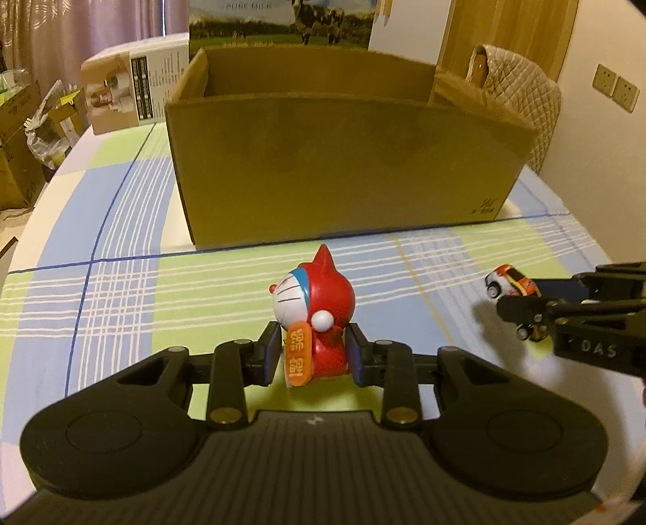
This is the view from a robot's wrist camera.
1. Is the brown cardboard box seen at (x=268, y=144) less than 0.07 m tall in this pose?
no
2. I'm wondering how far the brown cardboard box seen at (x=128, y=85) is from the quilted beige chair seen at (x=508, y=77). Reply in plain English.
The real-world distance between the quilted beige chair seen at (x=508, y=77) and the brown cardboard box seen at (x=128, y=85) is approximately 0.865 m.
